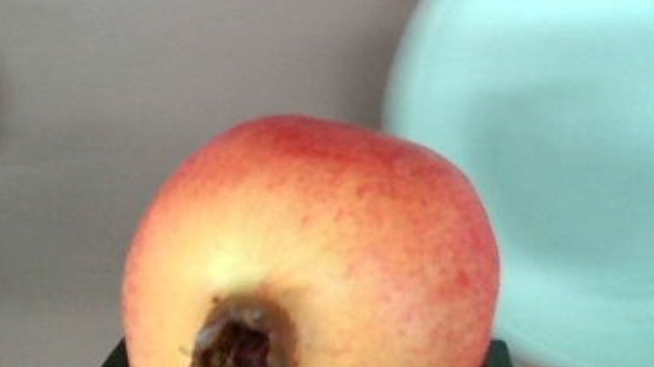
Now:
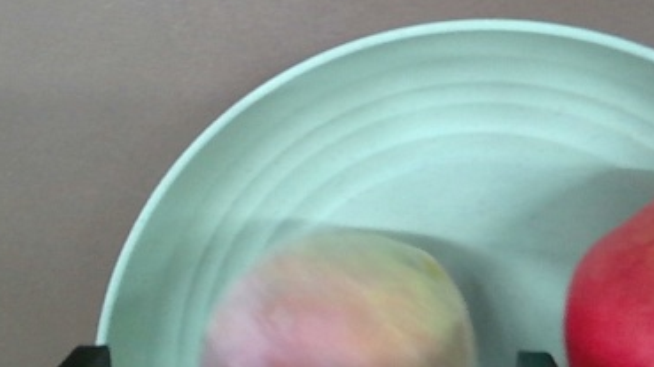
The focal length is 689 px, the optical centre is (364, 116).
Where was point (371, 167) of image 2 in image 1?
out of view
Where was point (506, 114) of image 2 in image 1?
out of view
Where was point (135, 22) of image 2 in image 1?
out of view
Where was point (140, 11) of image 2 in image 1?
out of view
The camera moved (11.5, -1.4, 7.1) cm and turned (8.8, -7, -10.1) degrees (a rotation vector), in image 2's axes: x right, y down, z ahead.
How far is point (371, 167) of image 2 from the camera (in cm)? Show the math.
Match in image 1: out of view, so can't triangulate
Estimated depth ≈ 20.6 cm
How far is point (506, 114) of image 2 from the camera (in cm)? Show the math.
Match in image 1: out of view, so can't triangulate
Estimated depth ≈ 19.7 cm
